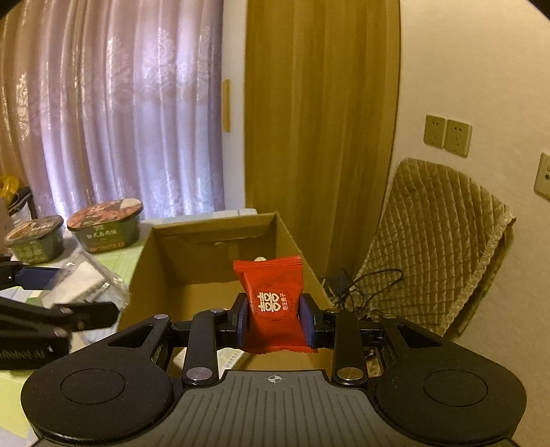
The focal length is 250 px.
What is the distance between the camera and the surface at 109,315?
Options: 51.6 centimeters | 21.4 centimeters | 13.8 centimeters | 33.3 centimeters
13.8 centimeters
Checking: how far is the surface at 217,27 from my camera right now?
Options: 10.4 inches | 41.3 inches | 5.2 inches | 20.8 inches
41.3 inches
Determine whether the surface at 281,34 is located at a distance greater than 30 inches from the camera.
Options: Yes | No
No
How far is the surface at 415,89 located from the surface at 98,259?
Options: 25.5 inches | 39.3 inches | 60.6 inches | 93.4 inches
39.3 inches
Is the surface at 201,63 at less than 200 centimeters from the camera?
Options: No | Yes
Yes
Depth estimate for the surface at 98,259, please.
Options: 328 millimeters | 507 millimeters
507 millimeters
